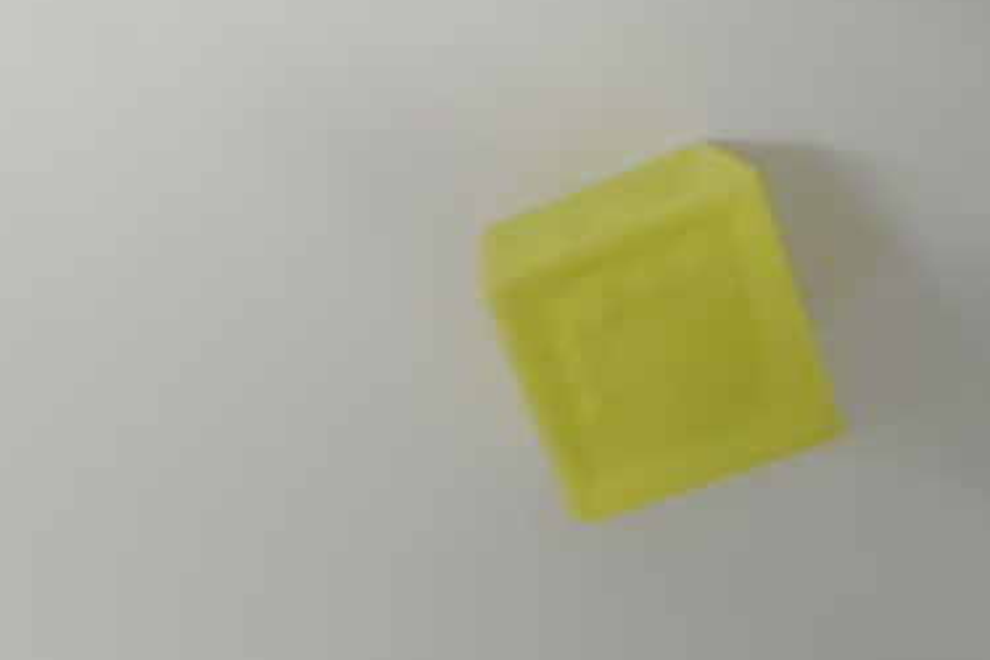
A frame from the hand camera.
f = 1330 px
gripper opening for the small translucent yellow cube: 55 millimeters
